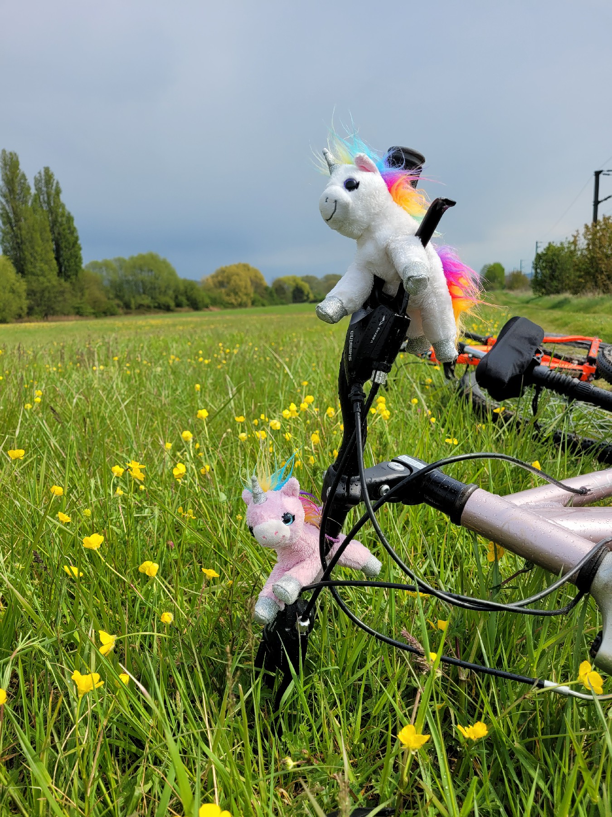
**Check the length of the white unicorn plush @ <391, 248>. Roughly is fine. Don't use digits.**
twenty centimetres

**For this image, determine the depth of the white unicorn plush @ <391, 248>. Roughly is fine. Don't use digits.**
forty-five centimetres

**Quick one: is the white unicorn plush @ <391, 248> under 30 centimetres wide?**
yep

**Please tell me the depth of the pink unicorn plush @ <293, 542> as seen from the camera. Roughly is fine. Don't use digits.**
fifty-one centimetres

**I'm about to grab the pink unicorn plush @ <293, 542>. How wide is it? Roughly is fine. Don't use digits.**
ten centimetres

